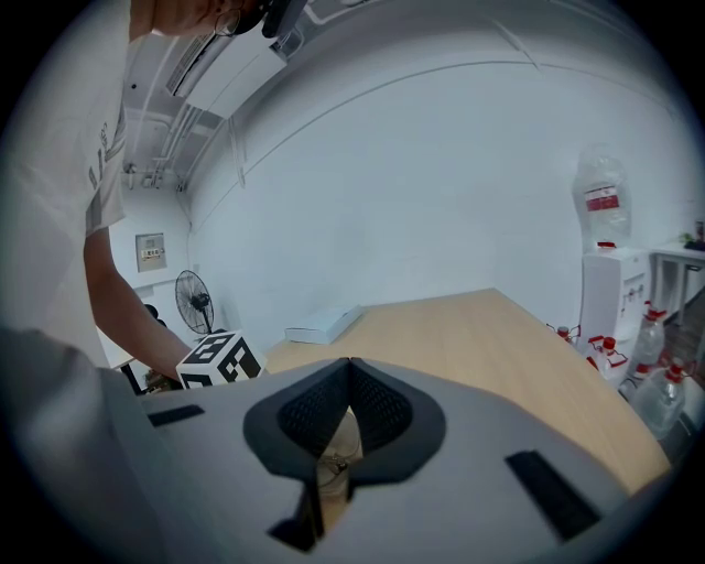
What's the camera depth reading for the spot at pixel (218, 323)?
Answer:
194.3 cm
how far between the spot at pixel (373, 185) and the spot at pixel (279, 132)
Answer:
102.4 cm
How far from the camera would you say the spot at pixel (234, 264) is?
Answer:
151.9 cm
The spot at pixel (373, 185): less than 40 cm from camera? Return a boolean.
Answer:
False
